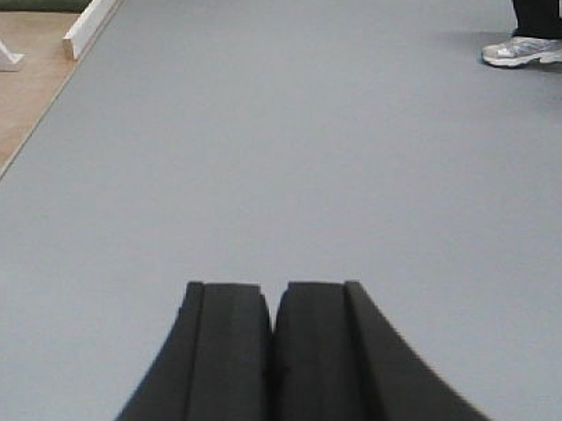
(1) The spot at pixel (533,9) — depth? I need it in m. Leave out the unit.
Solution: 2.32
(2) Quick sanity check: the spot at pixel (108,296) more than 3 m out from the camera? (Y/N)
Solution: N
(3) Which is at a greater distance from the camera, the spot at pixel (28,77) or the spot at pixel (493,386)?
Solution: spot at pixel (28,77)
(4) What's the depth of the spot at pixel (188,84) in this frame? I need it in m. Leave out the unit.
Solution: 2.21
(5) Give the depth of the spot at pixel (326,113) relative to the camera. I need it in m. Leave out the unit.
Solution: 2.08
(6) How far is the spot at pixel (512,84) from me, looking through this camera? I need it in m. Leave out the unit.
Solution: 2.29
(7) How far do you reckon the spot at pixel (326,113) is from the spot at pixel (493,386)? I need it in m. Leave out the unit.
Solution: 1.05
